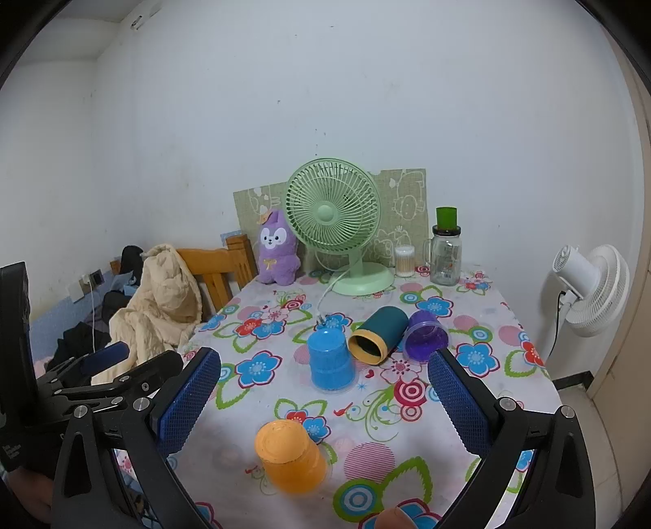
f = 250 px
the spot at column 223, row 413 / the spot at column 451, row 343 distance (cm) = 39.3
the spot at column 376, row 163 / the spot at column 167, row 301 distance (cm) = 79.1
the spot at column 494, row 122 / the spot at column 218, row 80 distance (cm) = 87.5
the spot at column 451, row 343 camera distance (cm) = 38.6
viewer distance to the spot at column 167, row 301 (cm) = 73.2
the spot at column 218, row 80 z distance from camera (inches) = 23.2
